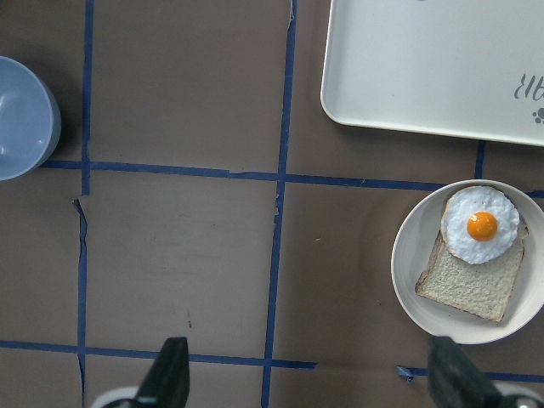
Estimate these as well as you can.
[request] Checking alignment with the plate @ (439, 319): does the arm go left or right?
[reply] Right.
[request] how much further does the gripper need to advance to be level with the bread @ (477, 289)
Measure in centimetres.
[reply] Approximately 30.5 cm.
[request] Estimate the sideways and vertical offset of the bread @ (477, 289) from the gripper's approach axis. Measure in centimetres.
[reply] Right: 23.2 cm / down: 7.7 cm.
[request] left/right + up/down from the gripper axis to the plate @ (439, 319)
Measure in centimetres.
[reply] Right: 19.1 cm / down: 11.7 cm.
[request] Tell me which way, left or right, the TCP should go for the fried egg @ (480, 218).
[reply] Right.
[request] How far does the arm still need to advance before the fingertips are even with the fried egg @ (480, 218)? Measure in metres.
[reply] Approximately 0.292 m.
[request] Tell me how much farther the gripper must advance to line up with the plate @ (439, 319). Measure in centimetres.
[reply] Approximately 31.5 cm.
